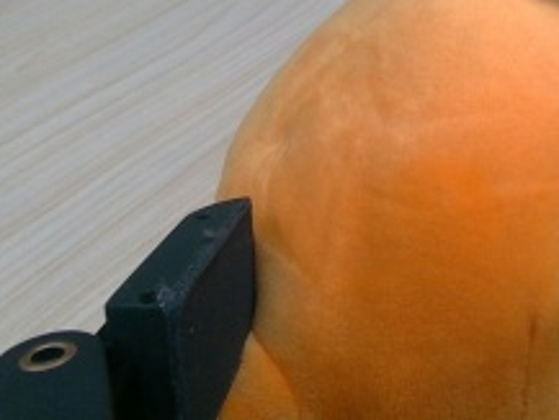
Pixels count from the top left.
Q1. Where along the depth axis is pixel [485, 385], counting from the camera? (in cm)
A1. It's 8.3 centimetres away.

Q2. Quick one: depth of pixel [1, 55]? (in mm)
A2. It's 326 millimetres away.

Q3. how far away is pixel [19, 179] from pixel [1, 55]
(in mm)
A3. Approximately 108 millimetres.

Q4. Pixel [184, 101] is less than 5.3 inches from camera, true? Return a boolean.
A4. false

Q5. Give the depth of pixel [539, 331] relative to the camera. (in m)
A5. Close to 0.081 metres.

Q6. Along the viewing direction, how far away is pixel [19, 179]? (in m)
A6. The depth is 0.253 metres.

